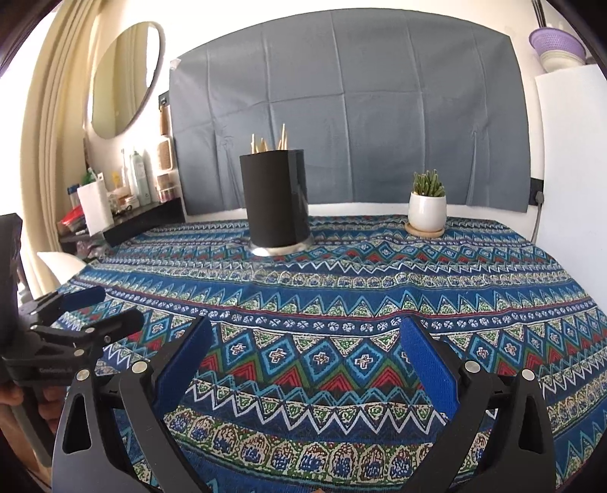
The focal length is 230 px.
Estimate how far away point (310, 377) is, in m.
0.159
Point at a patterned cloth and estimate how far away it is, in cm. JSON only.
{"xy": [306, 394], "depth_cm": 14.5}
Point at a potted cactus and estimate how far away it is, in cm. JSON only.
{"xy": [428, 201], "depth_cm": 36.6}
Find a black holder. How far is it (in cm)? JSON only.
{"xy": [275, 189], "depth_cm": 34.4}
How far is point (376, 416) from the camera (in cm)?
12.0
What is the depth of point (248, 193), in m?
0.366
